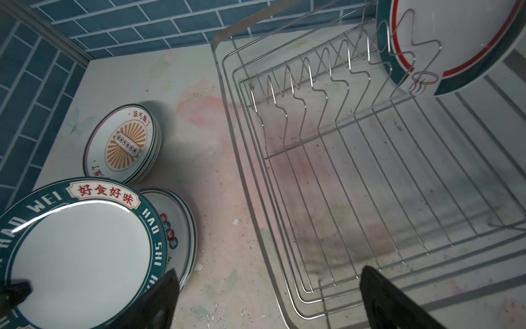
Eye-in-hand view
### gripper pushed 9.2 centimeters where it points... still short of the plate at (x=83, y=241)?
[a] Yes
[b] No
[a] Yes

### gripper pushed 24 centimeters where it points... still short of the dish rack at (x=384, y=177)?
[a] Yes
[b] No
[b] No

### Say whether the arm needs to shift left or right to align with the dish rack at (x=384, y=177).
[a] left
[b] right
[b] right

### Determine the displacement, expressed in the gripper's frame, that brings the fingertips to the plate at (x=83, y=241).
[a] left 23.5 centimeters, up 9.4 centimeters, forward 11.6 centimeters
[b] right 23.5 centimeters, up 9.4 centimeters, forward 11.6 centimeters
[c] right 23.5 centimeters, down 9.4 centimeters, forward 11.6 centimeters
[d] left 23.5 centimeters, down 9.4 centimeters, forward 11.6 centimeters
[d] left 23.5 centimeters, down 9.4 centimeters, forward 11.6 centimeters

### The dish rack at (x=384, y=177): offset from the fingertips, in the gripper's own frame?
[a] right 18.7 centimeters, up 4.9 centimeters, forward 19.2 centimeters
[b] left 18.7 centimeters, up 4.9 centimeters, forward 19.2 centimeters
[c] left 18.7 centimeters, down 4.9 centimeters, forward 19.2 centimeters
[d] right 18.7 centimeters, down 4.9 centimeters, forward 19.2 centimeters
[d] right 18.7 centimeters, down 4.9 centimeters, forward 19.2 centimeters

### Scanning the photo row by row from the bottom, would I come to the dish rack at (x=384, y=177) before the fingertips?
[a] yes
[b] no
[b] no

